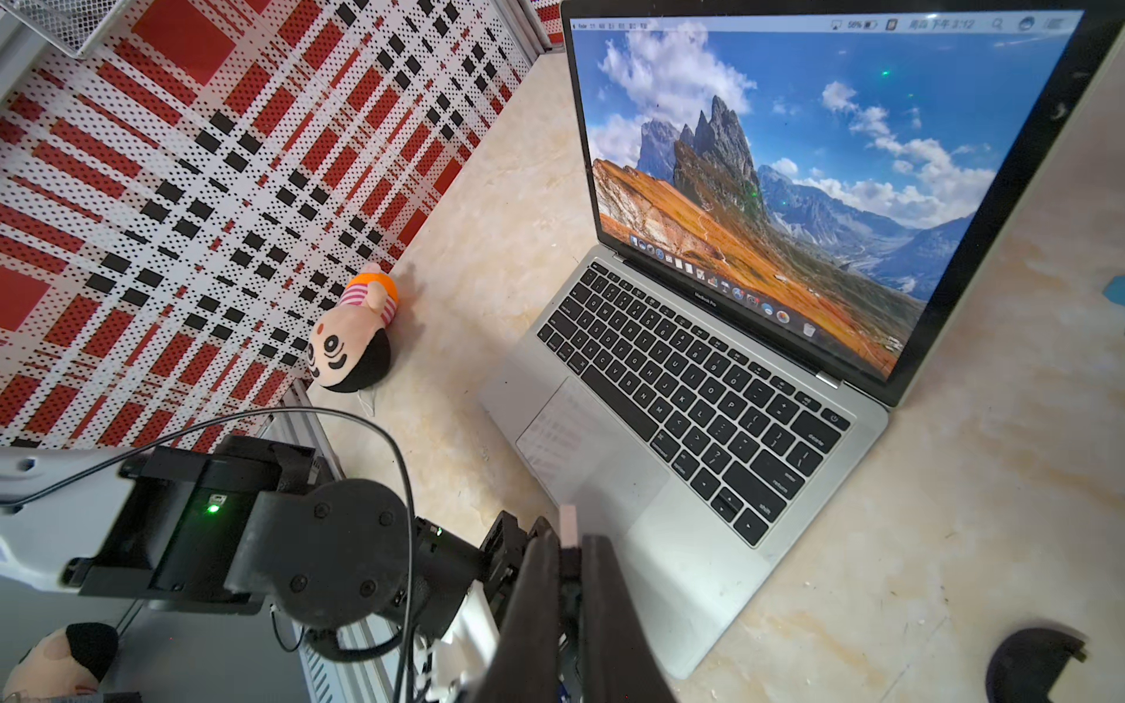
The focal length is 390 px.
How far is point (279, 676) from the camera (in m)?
0.440
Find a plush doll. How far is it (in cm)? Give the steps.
Location: (349, 347)
Edge pixels: (344, 392), (360, 272)
Apparent size = sqrt((360 - 344)^2 + (392 - 272)^2) = 121 px
Real size: about 17.1 cm
Distance = focal length * real size / apparent size = 390 * 17.1 / 121 = 55.1 cm
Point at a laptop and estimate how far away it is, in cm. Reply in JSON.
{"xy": [814, 157], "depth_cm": 21.4}
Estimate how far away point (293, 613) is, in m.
0.168
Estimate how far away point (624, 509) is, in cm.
31.6
